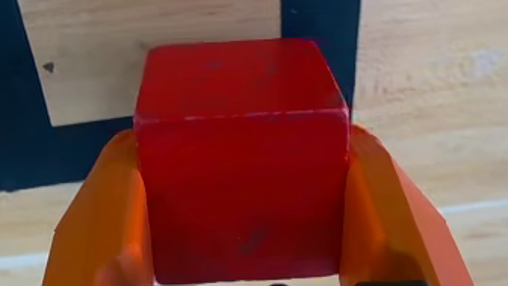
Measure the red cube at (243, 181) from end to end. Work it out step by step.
Physical size ≈ 5.2 cm
Edges: (238, 43), (248, 278)
Size in pixels = √((248 - 238)² + (278 - 43)²) = 235 px
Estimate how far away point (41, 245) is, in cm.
18.4
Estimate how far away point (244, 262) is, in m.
0.123
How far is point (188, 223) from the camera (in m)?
0.119
